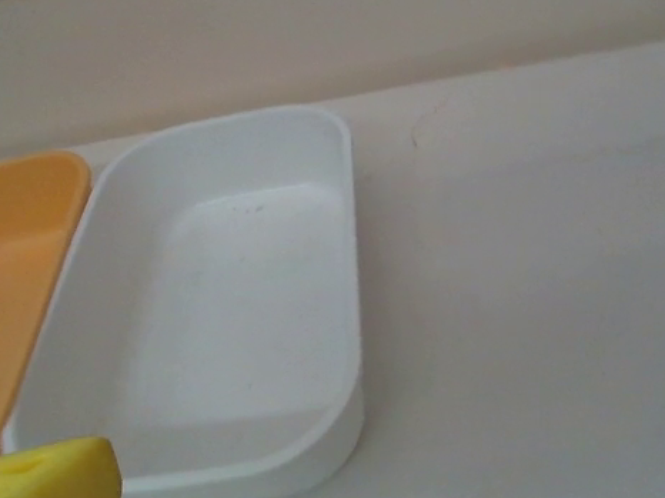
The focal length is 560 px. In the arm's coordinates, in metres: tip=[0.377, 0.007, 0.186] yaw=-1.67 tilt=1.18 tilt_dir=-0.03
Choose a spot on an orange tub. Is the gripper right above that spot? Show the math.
Orange tub: at (6, 217)
Where the gripper would land: below the picture
Offset right in the picture ≈ -0.307 m
Offset up in the picture ≈ 0.250 m
Picture right, in the arm's axes = (cos(yaw), sin(yaw)) = (cos(-1.67), sin(-1.67)) = (-0.099, -0.995)
Picture up, in the arm's axes = (-sin(yaw), cos(yaw)) = (0.995, -0.099)
Move = offset right × picture right + offset up × picture up = -0.307 × (-0.099, -0.995) + 0.250 × (0.995, -0.099) = (0.279, 0.281) m
Goal = tip + move = (0.377, 0.007) + (0.279, 0.281) = (0.656, 0.288) m
Length of the move = √(0.279² + 0.281²) = 0.396 m
Lined up (within 0.02 m)? 0.396 ≥ 0.02, so no
